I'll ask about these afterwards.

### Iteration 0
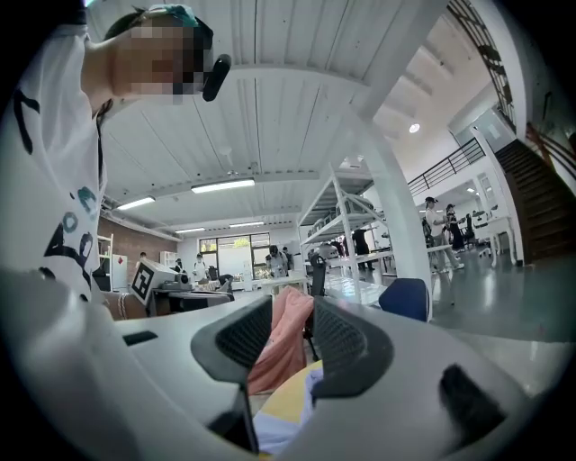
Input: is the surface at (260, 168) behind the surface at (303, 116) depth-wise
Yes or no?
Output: yes
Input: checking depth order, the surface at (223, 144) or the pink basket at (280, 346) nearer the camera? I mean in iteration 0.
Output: the pink basket at (280, 346)
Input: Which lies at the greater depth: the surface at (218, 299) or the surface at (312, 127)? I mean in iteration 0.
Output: the surface at (312, 127)

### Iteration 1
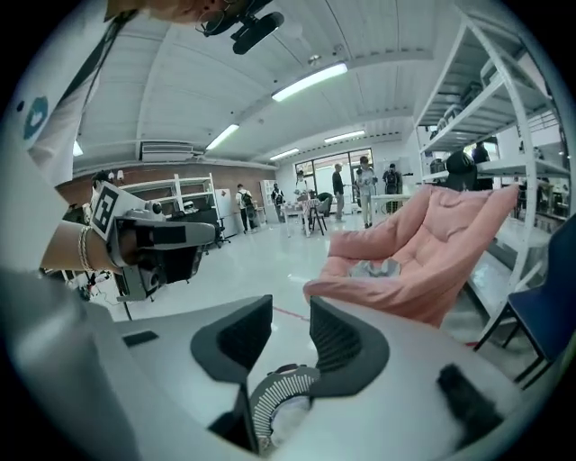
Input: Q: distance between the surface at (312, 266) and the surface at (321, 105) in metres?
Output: approximately 3.41 metres
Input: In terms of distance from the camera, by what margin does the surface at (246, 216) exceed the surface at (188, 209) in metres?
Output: approximately 1.15 metres
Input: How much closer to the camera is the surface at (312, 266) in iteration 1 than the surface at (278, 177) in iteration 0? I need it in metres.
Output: 0.93 metres
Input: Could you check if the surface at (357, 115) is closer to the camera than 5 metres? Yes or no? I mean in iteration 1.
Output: yes
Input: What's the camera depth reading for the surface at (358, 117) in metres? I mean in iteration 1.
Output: approximately 2.76 metres
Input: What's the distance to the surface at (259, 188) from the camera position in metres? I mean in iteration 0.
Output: approximately 3.24 metres
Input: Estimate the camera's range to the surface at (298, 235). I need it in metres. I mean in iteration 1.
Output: approximately 3.30 metres
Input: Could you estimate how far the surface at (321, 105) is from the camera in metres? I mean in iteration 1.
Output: approximately 2.39 metres
